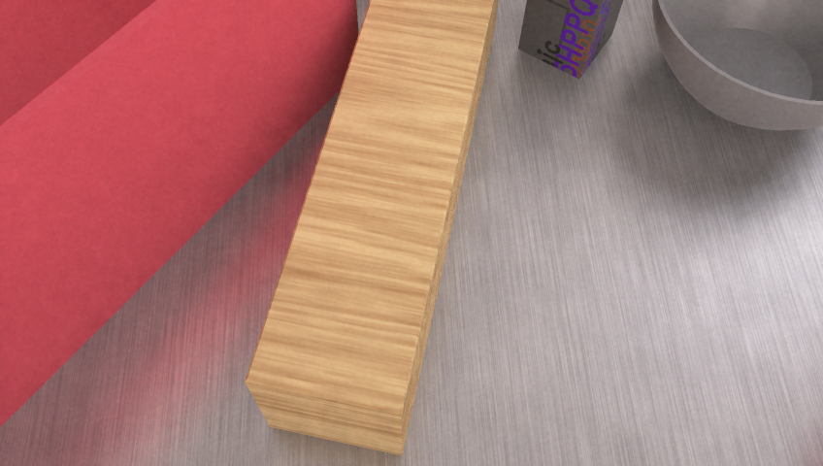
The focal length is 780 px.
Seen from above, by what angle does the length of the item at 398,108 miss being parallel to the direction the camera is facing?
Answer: around 11°
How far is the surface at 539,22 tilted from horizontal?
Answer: around 90°
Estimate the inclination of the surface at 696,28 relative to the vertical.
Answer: around 43°
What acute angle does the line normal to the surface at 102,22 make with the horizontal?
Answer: around 90°
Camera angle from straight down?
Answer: around 29°
